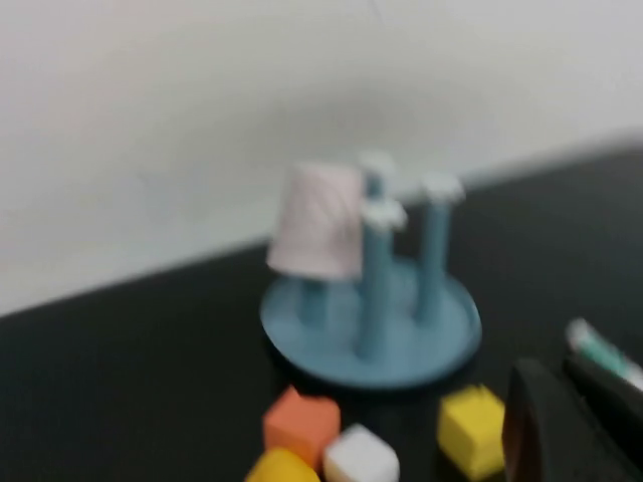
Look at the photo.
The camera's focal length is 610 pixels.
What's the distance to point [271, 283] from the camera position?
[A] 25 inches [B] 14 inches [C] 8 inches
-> [A]
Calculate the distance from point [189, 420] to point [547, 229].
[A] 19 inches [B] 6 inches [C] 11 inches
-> [A]
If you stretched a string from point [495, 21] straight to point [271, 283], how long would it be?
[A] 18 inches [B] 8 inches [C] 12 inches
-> [A]
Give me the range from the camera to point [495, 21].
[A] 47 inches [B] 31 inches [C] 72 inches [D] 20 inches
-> [B]
